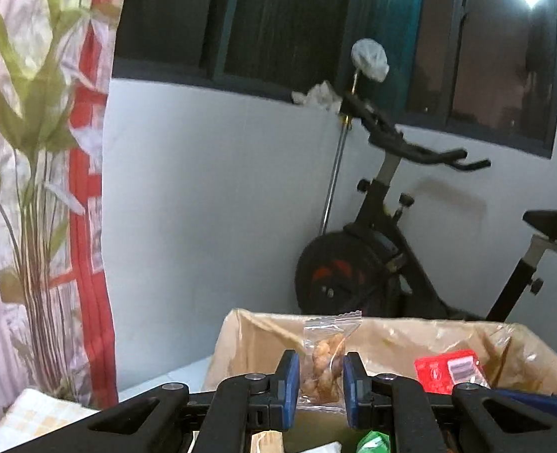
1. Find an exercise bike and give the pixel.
x=392, y=253
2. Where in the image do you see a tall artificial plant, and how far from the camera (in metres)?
x=34, y=172, 0.459 metres
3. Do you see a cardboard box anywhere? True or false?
True.
